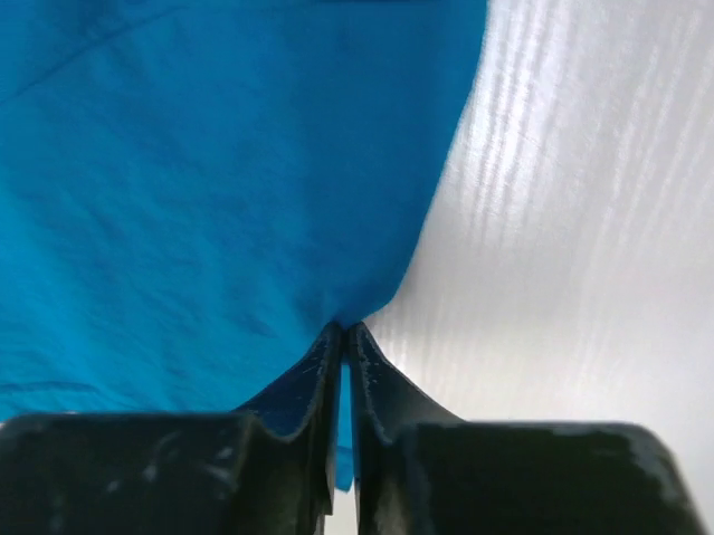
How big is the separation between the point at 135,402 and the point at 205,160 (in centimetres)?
12.2

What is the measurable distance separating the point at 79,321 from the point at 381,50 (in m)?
0.14

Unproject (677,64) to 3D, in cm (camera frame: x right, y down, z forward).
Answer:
(7.0, -4.4, 9.5)

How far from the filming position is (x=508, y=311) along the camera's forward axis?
14.0cm

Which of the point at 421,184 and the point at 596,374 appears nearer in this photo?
the point at 421,184

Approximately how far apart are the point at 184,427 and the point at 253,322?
0.391 feet

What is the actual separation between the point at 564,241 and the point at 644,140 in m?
0.03

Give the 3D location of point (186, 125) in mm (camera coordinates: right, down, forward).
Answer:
(-43, -35, 109)

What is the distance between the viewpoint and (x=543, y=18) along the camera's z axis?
0.09 meters

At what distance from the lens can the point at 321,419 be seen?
7.1 cm

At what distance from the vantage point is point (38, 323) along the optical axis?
15.8 centimetres

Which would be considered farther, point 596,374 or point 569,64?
point 596,374

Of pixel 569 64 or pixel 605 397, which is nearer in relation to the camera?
pixel 569 64

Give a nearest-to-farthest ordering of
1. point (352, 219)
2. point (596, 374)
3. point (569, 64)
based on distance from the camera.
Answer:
point (569, 64) → point (352, 219) → point (596, 374)

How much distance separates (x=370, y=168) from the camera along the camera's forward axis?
11.1 cm

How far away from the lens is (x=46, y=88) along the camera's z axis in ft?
0.35

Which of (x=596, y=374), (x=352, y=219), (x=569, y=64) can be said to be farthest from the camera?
(x=596, y=374)

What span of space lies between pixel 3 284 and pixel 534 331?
0.588 feet

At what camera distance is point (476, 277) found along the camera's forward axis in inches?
5.22

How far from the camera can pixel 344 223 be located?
12.1 cm

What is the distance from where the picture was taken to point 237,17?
0.09 meters

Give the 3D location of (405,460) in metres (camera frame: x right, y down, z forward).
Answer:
(0.004, 0.015, 0.033)

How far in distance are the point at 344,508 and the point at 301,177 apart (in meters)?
0.09
